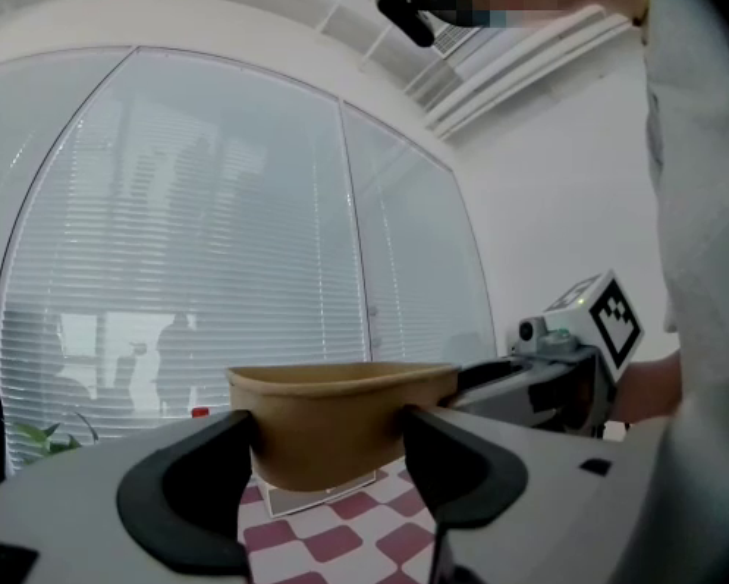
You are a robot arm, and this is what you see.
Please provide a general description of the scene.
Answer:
A gripper with dark fingertips holds a paper-like container above a surface with a checkered pattern. Behind it are large glass panels with horizontal blinds, and some green leaves are visible at the left. At the right, another device carries a cube bearing a black-and-white marker, next to a person in light clothing.
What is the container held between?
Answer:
The two dark gripper fingertips
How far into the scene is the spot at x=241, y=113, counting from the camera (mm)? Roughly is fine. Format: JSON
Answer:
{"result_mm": 639}
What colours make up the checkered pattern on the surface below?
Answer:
Dark red and white
